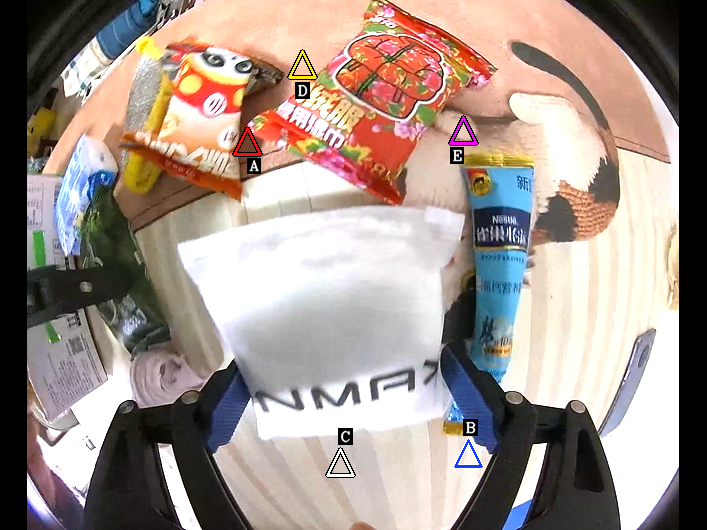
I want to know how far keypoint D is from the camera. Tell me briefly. Roughly 13.3 centimetres.
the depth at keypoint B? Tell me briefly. I'd estimate 18.6 centimetres.
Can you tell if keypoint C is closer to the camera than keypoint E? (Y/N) N.
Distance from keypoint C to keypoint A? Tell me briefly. They're about 28.2 centimetres apart.
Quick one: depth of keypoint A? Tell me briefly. I'd say 14.6 centimetres.
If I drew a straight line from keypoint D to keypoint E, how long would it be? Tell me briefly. ~12.5 centimetres
